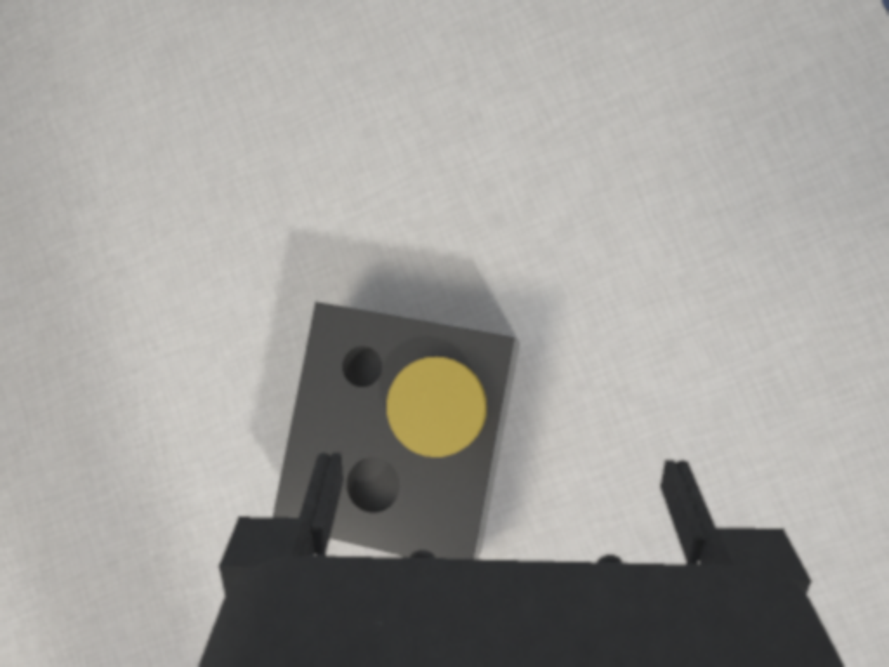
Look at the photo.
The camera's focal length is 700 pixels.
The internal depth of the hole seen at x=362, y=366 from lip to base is 21 mm.
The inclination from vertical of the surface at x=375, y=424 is 90°.
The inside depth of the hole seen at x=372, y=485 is 15 mm.
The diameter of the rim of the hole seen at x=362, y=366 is 23 mm.
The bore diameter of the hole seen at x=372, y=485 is 30 mm.
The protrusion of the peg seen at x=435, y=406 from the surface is 11 mm.
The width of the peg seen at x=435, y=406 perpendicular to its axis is 51 mm.
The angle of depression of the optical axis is 80°.
